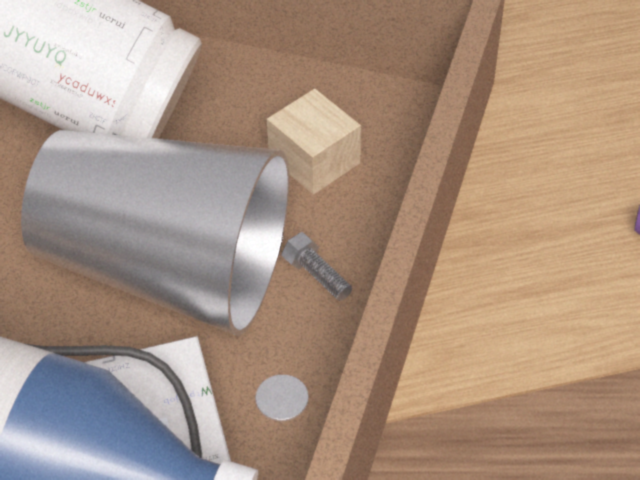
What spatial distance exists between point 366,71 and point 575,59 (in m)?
0.12

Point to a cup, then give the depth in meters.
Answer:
(162,219), 0.599 meters

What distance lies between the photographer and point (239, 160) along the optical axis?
1.995ft

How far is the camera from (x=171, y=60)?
0.65 m

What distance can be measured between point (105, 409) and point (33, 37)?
0.22 metres

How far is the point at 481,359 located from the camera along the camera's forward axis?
2.120ft

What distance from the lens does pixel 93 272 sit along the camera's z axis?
627 mm

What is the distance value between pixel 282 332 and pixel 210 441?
8.6 cm

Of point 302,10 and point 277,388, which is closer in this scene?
point 277,388

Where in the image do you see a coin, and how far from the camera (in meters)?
(282,398), 0.628 meters

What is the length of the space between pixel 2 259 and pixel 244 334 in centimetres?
13.3

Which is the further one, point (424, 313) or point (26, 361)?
point (424, 313)

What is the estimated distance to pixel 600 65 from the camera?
30.34 inches

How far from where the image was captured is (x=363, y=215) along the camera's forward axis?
2.292 ft

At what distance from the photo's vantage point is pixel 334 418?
540 mm

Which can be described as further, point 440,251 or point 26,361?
point 440,251

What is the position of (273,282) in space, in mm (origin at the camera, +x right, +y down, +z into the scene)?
(-23, 21, 672)

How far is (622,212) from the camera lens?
2.304 ft

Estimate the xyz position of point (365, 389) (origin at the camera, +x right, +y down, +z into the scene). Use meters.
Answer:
(0.018, 0.061, 0.548)
